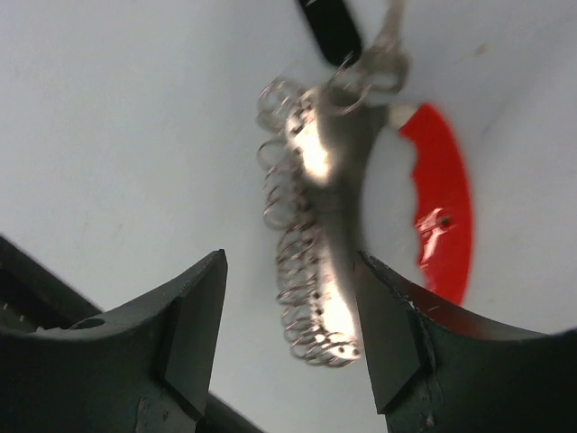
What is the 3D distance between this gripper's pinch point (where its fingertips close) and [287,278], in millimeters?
58

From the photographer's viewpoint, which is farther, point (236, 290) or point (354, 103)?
point (236, 290)

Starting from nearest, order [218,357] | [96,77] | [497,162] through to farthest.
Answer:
[497,162], [96,77], [218,357]

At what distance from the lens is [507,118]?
0.17 metres

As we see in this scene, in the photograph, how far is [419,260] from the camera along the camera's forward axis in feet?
0.63

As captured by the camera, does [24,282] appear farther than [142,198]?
Yes

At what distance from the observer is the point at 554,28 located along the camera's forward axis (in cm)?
16.3

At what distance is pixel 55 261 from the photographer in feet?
0.74

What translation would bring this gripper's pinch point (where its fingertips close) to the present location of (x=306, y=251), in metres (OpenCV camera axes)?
(0.009, 0.001, 0.051)

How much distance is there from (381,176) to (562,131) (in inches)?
3.48

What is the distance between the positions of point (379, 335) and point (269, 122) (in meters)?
0.13

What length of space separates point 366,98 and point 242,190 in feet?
0.27

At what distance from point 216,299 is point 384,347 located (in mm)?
63

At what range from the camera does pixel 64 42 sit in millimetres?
197

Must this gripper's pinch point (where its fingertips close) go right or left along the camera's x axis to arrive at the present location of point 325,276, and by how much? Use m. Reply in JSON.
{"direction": "right", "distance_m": 0.020}

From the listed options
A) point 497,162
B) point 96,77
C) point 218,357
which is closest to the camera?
point 497,162

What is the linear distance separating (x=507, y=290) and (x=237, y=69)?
0.19 m

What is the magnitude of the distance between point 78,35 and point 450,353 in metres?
0.24

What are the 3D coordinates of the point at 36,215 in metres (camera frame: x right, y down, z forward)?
(-0.163, -0.003, 0.222)

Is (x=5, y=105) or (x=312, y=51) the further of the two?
(x=5, y=105)

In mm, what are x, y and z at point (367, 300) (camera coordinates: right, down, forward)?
(26, 29, 124)

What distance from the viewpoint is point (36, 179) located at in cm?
21.7

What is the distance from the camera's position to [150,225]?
0.693 feet

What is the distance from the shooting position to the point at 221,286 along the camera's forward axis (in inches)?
5.44

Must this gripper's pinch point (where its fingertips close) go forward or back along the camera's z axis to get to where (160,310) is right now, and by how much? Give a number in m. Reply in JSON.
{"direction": "back", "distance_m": 0.066}

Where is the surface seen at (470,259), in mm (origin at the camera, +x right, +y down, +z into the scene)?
(95, 21, 187)

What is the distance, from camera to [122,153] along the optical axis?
0.672 feet
